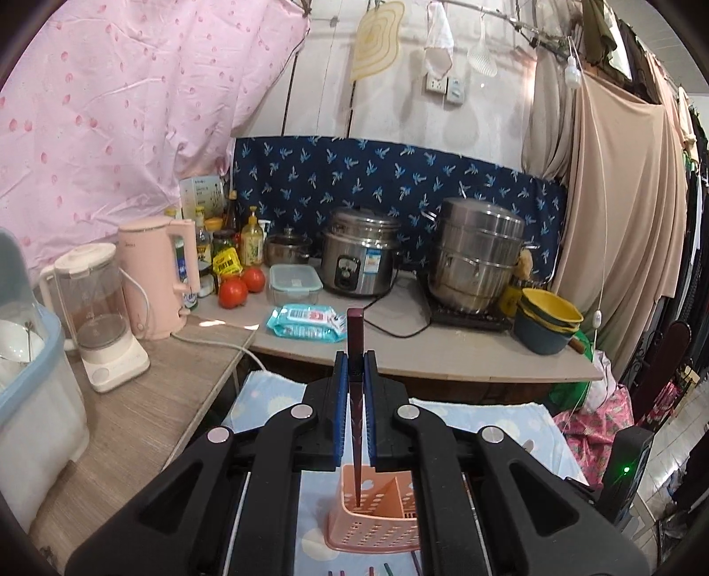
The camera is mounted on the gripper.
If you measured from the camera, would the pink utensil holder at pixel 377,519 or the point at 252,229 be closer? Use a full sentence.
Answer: The nearer to the camera, of the pink utensil holder at pixel 377,519 and the point at 252,229, is the pink utensil holder at pixel 377,519.
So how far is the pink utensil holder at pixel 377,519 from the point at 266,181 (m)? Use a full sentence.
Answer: Measured point to point, the pink utensil holder at pixel 377,519 and the point at 266,181 are 1.145 meters apart.
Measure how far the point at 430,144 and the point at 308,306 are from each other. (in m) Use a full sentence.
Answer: Between the point at 430,144 and the point at 308,306, the distance is 0.860 meters.
